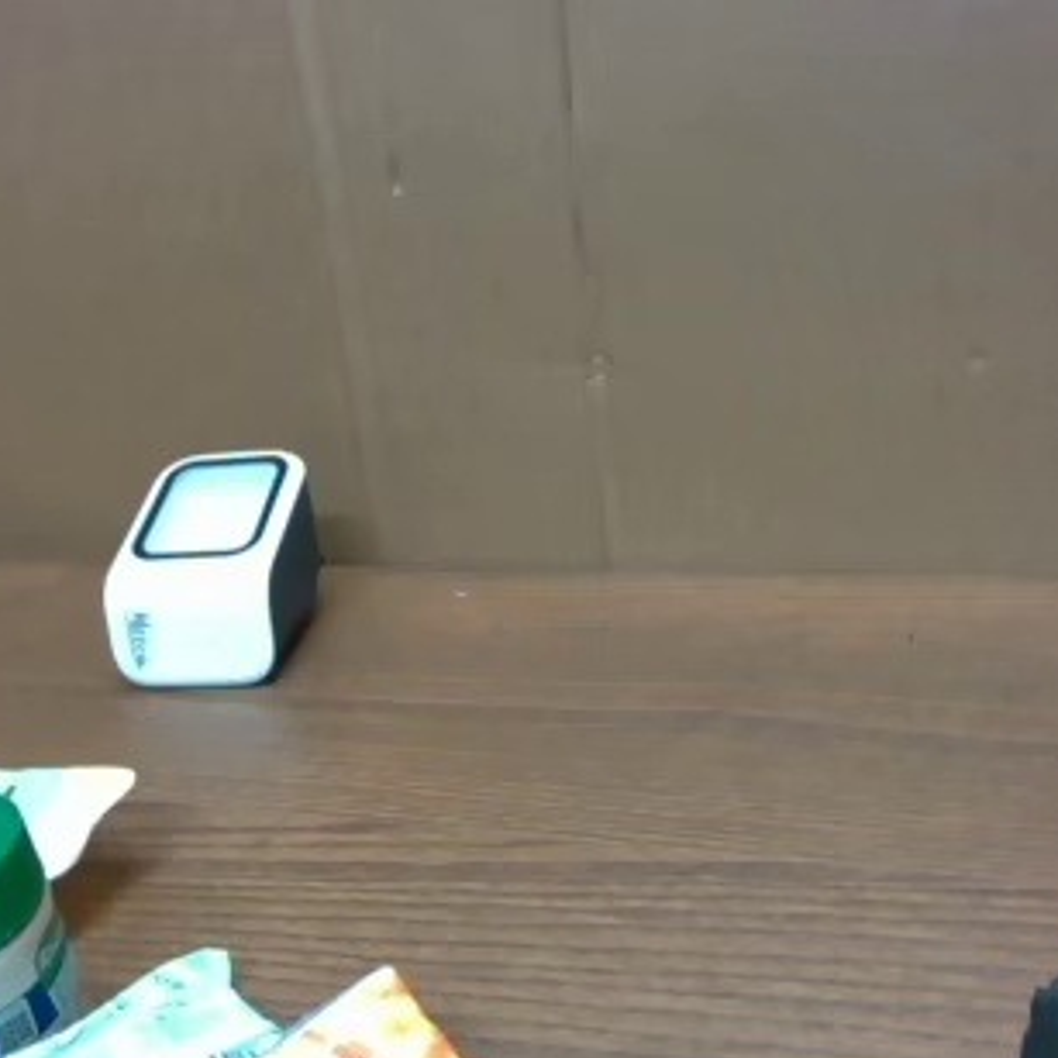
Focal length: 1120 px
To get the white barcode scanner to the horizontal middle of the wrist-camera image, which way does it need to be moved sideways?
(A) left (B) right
B

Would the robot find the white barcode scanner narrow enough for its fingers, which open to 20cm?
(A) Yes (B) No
A

